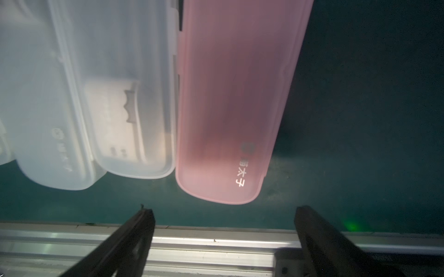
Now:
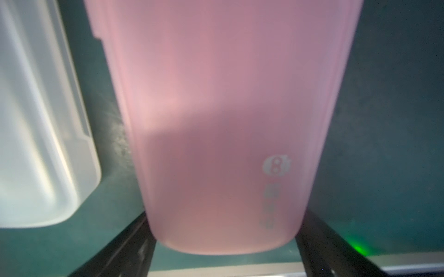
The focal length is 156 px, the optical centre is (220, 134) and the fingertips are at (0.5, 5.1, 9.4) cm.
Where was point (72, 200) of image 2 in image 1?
[172, 164]
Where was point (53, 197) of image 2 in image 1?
[164, 162]
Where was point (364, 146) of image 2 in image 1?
[341, 145]
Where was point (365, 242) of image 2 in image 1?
[358, 222]
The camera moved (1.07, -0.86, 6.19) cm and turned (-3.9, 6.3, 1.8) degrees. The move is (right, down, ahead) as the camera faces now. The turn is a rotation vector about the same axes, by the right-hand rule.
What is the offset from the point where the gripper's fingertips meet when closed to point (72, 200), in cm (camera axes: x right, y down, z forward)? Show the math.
Same point in image 1: (172, 164)
Lens distortion: small
With the camera's turn undone = (172, 164) rotated by (3.9, -6.3, -1.8) degrees = (154, 156)
Shift in x = 154 - 72 = 82 px
Pixels from centre = 154 - 220 = -66 px
Depth = (focal length * move right - pixels from centre * move ahead) / shift = (156 * 1.07 - (-66) * 6.19) / 82 = (166.92 - (-408.54)) / 82 = 575.46 / 82 = 7.0 cm
Right of the camera: about -6.7 cm
Down from the camera: about 2.8 cm
Offset = (right, down, depth) - fingertips = (-6.7, 2.8, 7.0) - (0.5, 5.1, 9.4) = (-7.2, -2.3, -2.4) cm
Between the fingers? no
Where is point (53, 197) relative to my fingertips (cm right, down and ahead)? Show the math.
Same point in image 1: (164, 162)
Lens distortion: small
With the camera's turn undone = (164, 162) rotated by (3.9, -6.3, -1.8) degrees = (145, 154)
Shift in x = 145 - 53 = 92 px
Pixels from centre = 145 - 220 = -75 px
Depth = (focal length * move right - pixels from centre * move ahead) / shift = (156 * 1.07 - (-75) * 6.19) / 92 = (166.92 - (-464.25)) / 92 = 631.17 / 92 = 6.9 cm
Right of the camera: about -7.4 cm
Down from the camera: about 2.6 cm
Offset = (right, down, depth) - fingertips = (-7.4, 2.6, 6.9) - (0.5, 5.1, 9.4) = (-7.9, -2.5, -2.5) cm
Between the fingers? no
